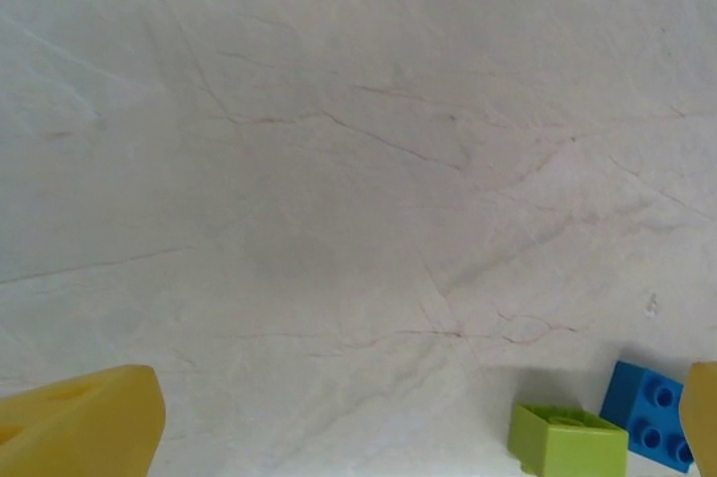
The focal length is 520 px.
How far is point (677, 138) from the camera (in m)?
0.24
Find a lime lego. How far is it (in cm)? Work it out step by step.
Location: (569, 449)
Endpoints: (508, 445), (627, 454)
Apparent span = sqrt((627 - 508)^2 + (454 - 445)^2) = 119 px
Actual span ≈ 4.3 cm
Distance = focal length * actual span / apparent span = 520 * 4.3 / 119 = 18.8 cm
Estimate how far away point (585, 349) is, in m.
0.22
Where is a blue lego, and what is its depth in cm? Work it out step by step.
Location: (648, 414)
Endpoints: (636, 454), (668, 378)
Apparent span = sqrt((668 - 636)^2 + (454 - 378)^2) = 82 px
Actual span ≈ 3.2 cm
Distance = focal length * actual span / apparent span = 520 * 3.2 / 82 = 20.3 cm
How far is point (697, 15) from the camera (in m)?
0.26
